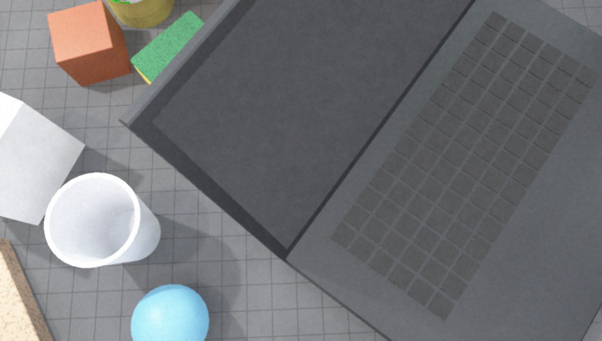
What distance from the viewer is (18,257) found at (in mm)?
396

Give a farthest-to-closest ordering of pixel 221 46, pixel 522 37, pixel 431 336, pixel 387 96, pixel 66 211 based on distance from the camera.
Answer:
pixel 522 37
pixel 387 96
pixel 431 336
pixel 66 211
pixel 221 46

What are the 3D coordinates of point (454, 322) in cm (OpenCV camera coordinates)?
(12.1, 12.0, 36.9)

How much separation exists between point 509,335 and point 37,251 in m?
0.392

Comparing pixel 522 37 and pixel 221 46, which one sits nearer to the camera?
pixel 221 46

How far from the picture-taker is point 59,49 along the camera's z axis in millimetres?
392

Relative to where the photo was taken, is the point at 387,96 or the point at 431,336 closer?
the point at 431,336

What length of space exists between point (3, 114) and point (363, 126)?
26.2 cm

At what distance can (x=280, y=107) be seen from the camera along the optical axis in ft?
0.938

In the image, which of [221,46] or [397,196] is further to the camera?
[397,196]

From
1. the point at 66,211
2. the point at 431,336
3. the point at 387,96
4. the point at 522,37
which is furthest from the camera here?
the point at 522,37

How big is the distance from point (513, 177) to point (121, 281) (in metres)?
0.342

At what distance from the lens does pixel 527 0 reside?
44.3 centimetres

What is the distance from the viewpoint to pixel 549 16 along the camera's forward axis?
43.8 cm

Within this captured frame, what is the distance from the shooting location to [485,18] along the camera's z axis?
1.438ft

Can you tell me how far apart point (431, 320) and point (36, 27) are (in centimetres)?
44.8

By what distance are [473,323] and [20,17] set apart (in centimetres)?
49.5

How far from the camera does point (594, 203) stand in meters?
0.393

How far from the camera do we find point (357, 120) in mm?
369

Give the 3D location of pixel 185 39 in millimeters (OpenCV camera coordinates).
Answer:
(-101, -115, 410)

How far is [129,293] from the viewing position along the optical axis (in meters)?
0.388

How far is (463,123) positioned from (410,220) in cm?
10.1

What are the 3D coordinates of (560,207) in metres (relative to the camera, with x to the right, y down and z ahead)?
(0.217, 0.031, 0.392)
